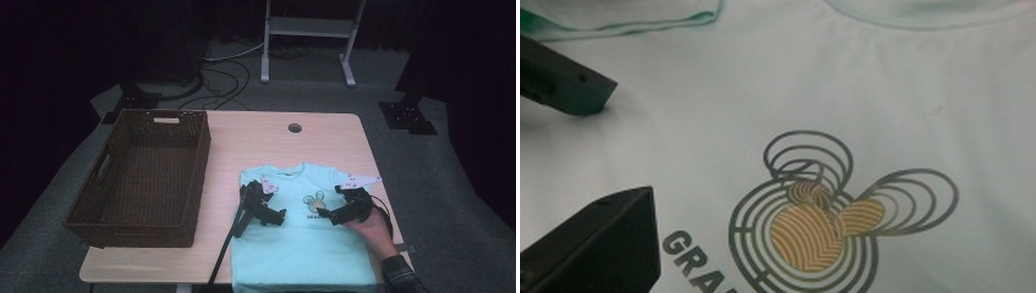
I want to know how far the point at (928, 198) is from the camera. No need to be exact. Answer: 131mm
whats closer to the camera the point at (674, 122) or the round ringed logo at (826, 226) Answer: the round ringed logo at (826, 226)
How far into the scene is the point at (639, 160), counting from the camera? No need to be exact. Answer: 156mm
depth of the point at (641, 268)
No need to be exact. Answer: 79mm
Estimate the true distance between the round ringed logo at (826, 226) and the point at (928, 198). No need to be exact. Answer: 36mm
Need depth of the point at (1016, 281) from the camera. No need to be exact. Answer: 112mm
Tell me the distance from the viewpoint to the point at (790, 266). No need to be exact. Answer: 124mm
